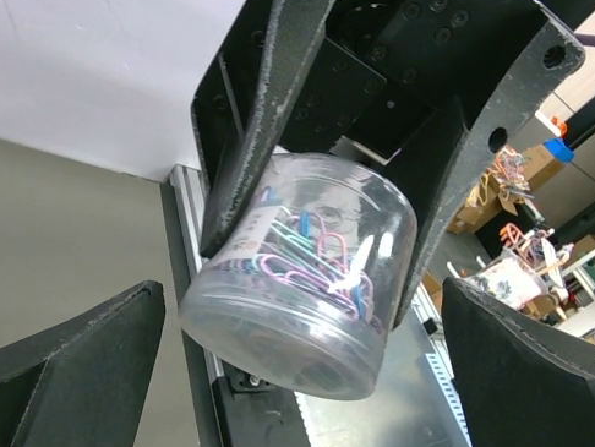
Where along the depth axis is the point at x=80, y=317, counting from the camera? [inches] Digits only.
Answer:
4.3
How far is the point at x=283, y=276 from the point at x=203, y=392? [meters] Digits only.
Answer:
0.503
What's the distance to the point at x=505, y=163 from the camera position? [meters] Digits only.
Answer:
4.025
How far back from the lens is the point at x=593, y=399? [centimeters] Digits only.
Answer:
6.9
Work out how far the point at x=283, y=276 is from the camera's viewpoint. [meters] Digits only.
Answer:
0.117
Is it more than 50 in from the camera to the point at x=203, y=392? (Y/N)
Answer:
N.
